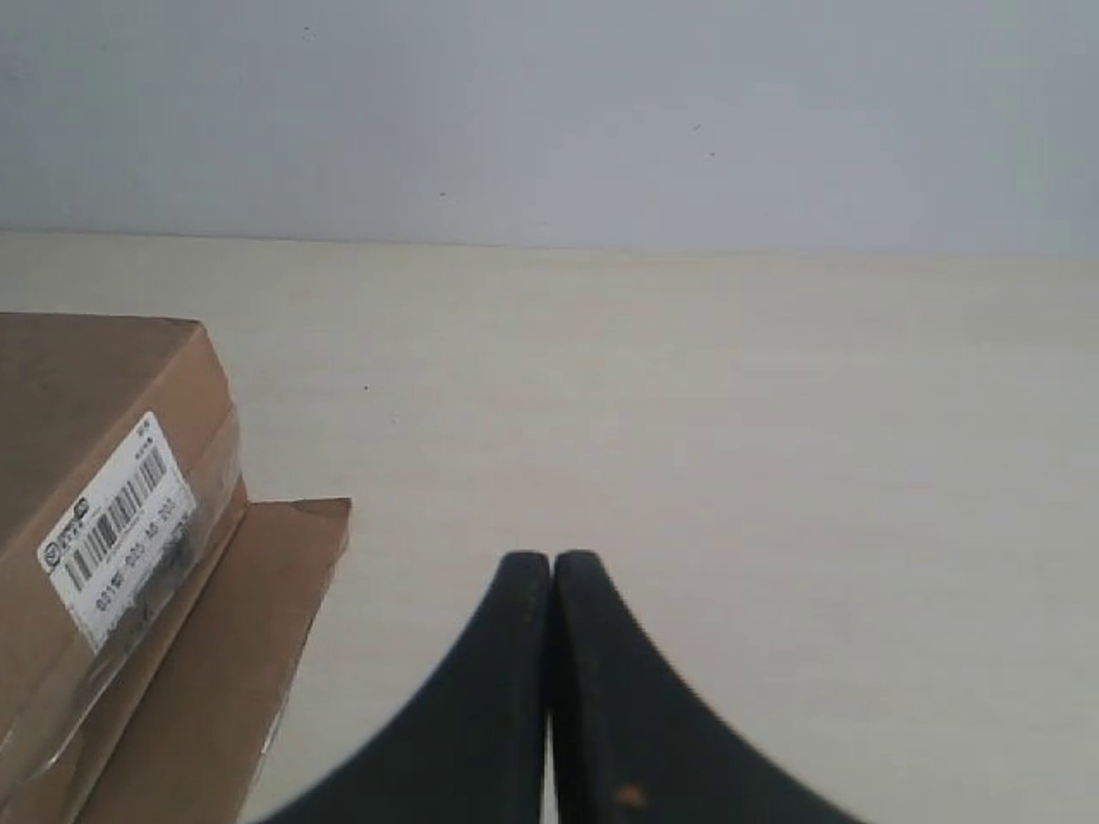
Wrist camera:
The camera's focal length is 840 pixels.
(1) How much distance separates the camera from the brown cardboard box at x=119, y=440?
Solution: About 29.7 cm
